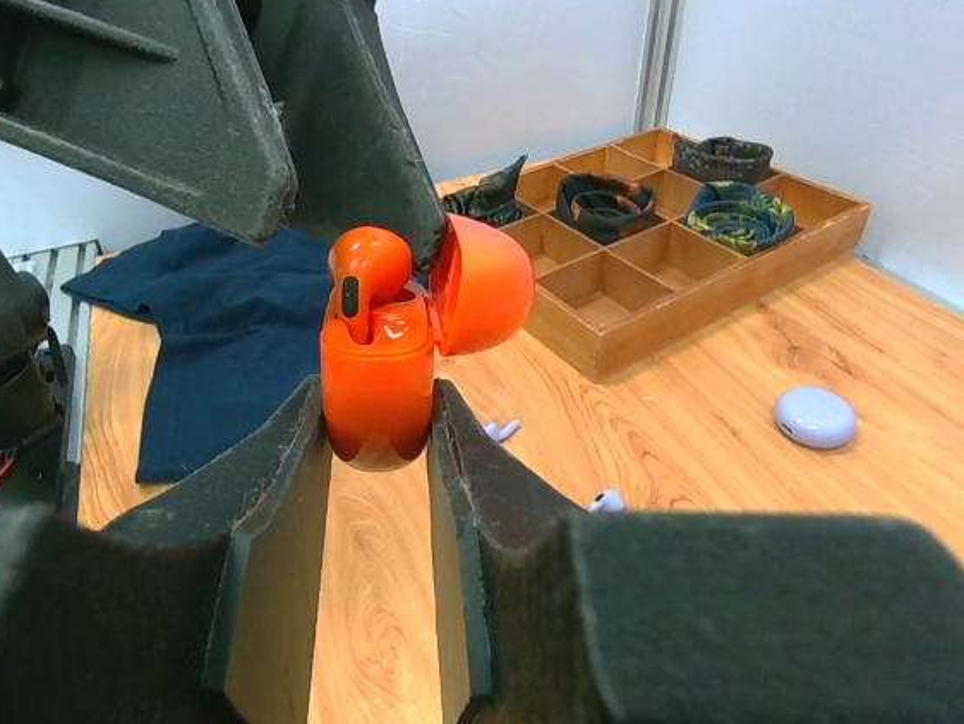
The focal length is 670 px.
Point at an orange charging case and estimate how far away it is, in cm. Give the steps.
Pixel: (378, 364)
Endpoints: (321, 343), (498, 343)
Size in pixels = 498 − 321 = 177 px
Actual size ≈ 3.1 cm
Distance from the camera = focal length × actual size / size in pixels = 670 × 3.1 / 177 = 11.7 cm
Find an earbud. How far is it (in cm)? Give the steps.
Pixel: (371, 256)
Endpoints: (337, 316), (390, 232)
Size in pixels = √((390 − 337)² + (316 − 232)²) = 99 px
Actual size ≈ 1.7 cm
Distance from the camera = focal length × actual size / size in pixels = 670 × 1.7 / 99 = 11.5 cm
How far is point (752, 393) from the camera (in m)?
0.497
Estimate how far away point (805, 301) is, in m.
0.587
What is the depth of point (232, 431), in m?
0.488
